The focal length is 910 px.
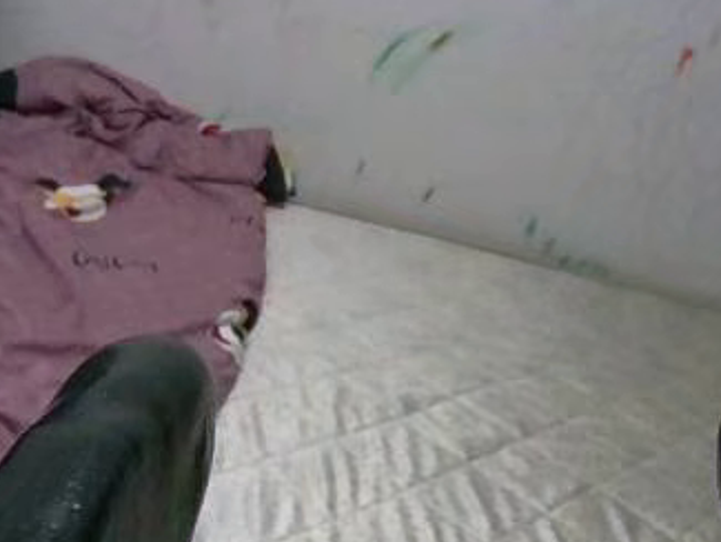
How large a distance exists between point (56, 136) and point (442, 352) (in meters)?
0.600

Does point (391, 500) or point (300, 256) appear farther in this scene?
point (300, 256)

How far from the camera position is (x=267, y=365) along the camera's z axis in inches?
37.09

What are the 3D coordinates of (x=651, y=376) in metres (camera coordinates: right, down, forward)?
(0.387, 0.140, 1.169)

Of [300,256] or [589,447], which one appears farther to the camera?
[300,256]

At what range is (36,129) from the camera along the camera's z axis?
49.40 inches

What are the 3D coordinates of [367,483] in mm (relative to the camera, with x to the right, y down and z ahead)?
(6, 189, 792)

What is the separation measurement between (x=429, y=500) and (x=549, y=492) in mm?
134

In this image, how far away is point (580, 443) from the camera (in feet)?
3.122

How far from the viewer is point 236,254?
3.632 feet

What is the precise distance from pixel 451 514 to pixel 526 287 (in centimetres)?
64.0

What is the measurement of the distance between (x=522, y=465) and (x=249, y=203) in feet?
1.879

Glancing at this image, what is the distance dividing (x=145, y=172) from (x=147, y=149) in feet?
0.169

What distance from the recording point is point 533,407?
3.288 feet

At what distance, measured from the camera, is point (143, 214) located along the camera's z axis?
44.30 inches

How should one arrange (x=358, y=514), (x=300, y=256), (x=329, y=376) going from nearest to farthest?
(x=358, y=514) < (x=329, y=376) < (x=300, y=256)

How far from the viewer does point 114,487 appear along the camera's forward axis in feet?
0.231

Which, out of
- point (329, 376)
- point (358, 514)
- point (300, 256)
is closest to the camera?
point (358, 514)

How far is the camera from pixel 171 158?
1.292m

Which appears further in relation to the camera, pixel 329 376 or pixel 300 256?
pixel 300 256

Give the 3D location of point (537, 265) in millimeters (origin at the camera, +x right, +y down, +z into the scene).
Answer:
(298, -9, 1501)

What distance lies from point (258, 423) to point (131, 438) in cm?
77.4

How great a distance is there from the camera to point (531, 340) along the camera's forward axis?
117.8 cm
